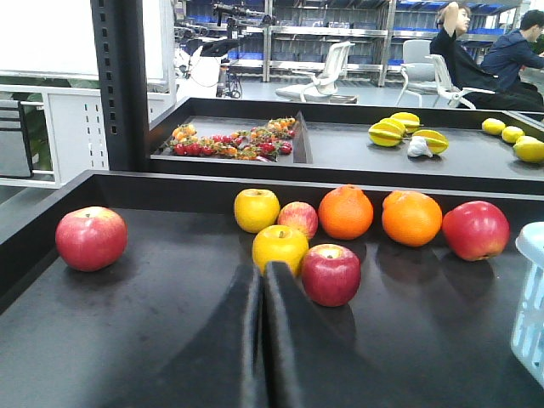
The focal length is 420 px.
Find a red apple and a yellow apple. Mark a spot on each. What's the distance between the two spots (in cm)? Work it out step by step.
Red apple: pixel (331, 274), depth ≈ 53.5 cm
Yellow apple: pixel (280, 246), depth ≈ 58.2 cm
Offset in the image plane ≈ 6.9 cm
Depth offset = 58.2 − 53.5 = 4.7 cm
Distance = √(offset in the image plane² + depth offset²) = √(6.9² + 4.7²) = 8.3 cm
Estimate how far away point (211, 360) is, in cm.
7.0
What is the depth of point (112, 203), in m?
0.826
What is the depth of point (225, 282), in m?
0.606
